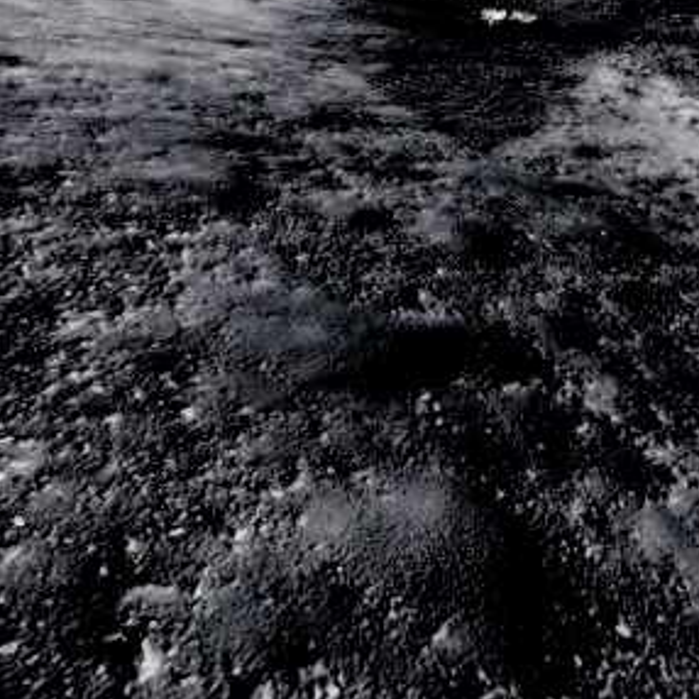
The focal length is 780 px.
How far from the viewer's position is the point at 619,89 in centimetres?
1653

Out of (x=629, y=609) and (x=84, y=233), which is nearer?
(x=629, y=609)

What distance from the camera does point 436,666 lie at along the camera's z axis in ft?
8.69

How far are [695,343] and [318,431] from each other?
3.39m

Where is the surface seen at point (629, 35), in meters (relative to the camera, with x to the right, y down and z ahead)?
(8.31, -9.68, 24.59)

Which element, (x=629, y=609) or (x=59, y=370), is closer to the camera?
(x=629, y=609)

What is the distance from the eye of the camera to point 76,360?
11.7 ft

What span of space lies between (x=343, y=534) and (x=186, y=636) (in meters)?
0.80

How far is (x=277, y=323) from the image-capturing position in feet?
14.7

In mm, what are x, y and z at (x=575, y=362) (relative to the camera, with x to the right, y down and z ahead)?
(1322, 51, 5060)

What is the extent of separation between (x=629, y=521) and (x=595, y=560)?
40 centimetres

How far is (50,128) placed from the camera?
6.54 meters

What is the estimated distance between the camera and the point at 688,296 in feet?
22.4

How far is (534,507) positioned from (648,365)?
2.13 m

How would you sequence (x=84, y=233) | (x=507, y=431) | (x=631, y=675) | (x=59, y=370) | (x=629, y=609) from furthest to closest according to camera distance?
1. (x=84, y=233)
2. (x=507, y=431)
3. (x=59, y=370)
4. (x=629, y=609)
5. (x=631, y=675)

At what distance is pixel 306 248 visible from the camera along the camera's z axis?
5661 millimetres

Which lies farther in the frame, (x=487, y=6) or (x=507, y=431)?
(x=487, y=6)

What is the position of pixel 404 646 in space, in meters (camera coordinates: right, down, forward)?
(0.15, 0.94, 2.68)

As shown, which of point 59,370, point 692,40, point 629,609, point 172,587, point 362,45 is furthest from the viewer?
point 692,40

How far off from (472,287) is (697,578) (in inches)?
108

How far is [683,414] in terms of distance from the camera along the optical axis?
4.80 metres

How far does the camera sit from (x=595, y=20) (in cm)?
2647

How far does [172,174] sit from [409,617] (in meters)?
4.55
